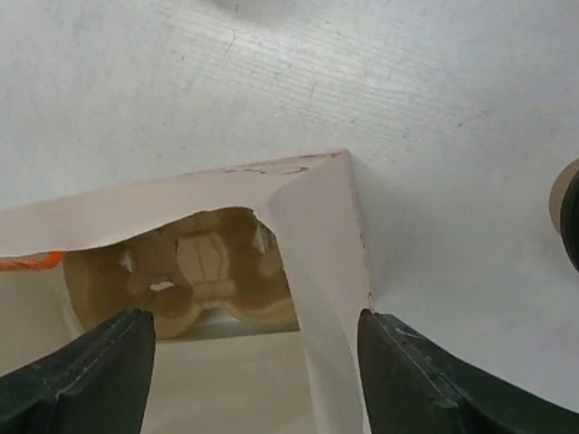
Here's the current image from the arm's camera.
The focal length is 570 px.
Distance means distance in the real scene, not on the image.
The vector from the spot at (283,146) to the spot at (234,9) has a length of 10.3 cm.
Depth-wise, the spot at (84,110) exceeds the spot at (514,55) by 6.0 cm.
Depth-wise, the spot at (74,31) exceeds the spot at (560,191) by 8.9 cm.
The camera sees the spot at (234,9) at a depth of 40.0 cm.
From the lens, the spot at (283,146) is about 40.6 cm away.
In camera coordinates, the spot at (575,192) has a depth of 28.8 cm.
